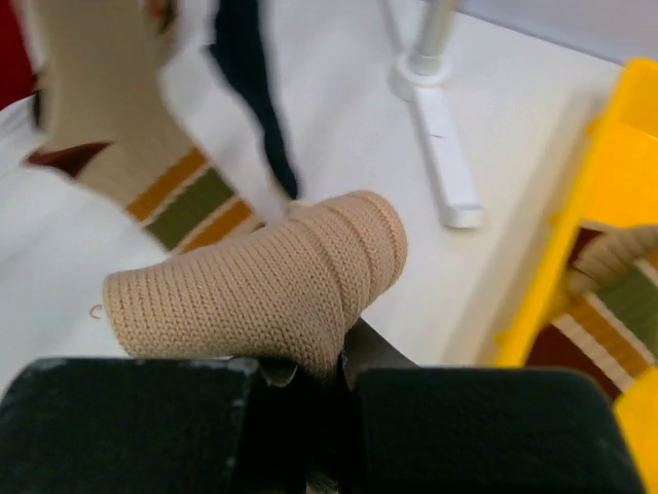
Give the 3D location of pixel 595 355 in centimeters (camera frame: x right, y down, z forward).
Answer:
(19.1, 7.8, 28.7)

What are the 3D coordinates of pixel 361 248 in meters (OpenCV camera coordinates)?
(0.007, 0.000, 0.096)

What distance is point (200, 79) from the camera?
417 millimetres

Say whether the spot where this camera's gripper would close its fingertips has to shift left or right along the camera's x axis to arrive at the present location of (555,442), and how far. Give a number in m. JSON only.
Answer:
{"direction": "right", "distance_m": 0.020}

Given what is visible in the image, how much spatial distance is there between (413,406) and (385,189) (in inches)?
13.55

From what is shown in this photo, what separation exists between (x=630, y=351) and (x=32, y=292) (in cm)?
44.4

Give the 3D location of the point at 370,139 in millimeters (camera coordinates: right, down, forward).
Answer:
(39, -105, 393)

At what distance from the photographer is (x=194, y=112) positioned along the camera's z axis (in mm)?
396

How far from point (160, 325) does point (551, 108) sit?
1.546 feet

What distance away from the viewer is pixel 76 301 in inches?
11.99

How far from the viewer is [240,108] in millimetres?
402

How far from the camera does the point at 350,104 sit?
41.3cm

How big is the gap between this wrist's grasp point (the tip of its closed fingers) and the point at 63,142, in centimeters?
16.0

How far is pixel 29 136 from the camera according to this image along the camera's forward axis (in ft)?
1.218

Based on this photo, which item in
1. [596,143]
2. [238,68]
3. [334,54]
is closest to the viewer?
[238,68]

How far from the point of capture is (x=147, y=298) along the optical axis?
7.9 cm

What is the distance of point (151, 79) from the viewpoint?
21.8 centimetres

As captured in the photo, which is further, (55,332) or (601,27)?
(601,27)

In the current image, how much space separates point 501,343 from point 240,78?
9.88 inches

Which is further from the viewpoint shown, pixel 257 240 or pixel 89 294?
pixel 89 294

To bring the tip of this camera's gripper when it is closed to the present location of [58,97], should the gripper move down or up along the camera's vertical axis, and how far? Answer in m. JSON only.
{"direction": "up", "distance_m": 0.086}

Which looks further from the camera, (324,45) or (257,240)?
(324,45)

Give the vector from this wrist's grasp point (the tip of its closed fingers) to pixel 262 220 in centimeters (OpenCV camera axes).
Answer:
(-5.3, -3.9, 17.9)

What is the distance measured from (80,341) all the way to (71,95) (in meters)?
0.186

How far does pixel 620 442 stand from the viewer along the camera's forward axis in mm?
31

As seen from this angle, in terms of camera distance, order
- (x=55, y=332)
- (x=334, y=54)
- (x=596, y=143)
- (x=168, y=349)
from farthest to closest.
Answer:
1. (x=334, y=54)
2. (x=596, y=143)
3. (x=55, y=332)
4. (x=168, y=349)

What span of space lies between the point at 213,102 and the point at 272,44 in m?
0.107
